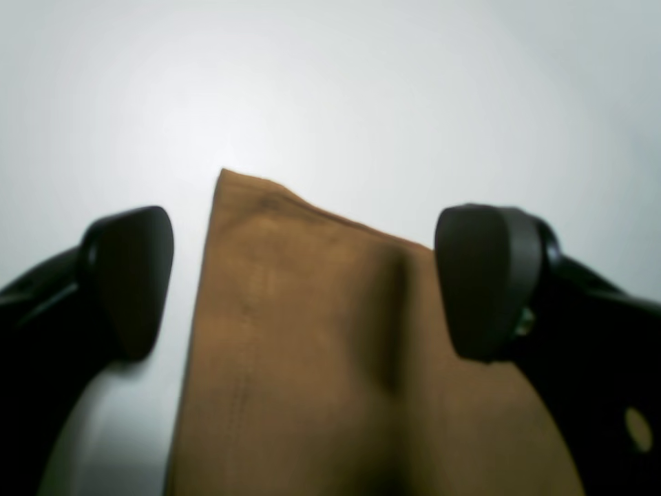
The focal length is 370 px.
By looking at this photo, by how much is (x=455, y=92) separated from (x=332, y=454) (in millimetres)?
153

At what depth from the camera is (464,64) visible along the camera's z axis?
0.165m

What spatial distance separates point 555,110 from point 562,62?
0.025m

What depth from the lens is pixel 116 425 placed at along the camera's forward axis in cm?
10.9

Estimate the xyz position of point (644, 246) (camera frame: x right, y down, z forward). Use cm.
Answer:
(16.3, -0.1, 20.0)

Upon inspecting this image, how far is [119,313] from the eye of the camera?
73 millimetres

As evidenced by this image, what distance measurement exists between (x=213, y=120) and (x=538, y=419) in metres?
0.182

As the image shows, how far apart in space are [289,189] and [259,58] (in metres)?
0.048

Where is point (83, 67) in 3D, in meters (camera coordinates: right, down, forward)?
(-0.076, -0.056, 0.112)

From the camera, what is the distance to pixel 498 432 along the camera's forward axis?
162 millimetres

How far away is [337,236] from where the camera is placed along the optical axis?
13.9 centimetres

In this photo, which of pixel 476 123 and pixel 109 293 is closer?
pixel 109 293

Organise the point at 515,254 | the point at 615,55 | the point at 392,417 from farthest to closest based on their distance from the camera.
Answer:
the point at 615,55, the point at 392,417, the point at 515,254

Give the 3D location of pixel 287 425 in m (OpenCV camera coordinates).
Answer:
(-0.015, 0.062, 0.129)

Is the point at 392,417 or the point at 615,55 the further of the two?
the point at 615,55

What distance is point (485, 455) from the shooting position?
0.528 ft

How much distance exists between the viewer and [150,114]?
0.388 feet

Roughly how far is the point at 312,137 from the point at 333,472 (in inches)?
4.78

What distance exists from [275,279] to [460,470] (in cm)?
11.2

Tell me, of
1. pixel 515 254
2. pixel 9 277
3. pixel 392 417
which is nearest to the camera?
pixel 515 254

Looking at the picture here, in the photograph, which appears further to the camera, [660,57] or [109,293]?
[660,57]

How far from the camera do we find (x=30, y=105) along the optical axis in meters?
0.106

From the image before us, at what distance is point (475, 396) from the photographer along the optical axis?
15.9 cm
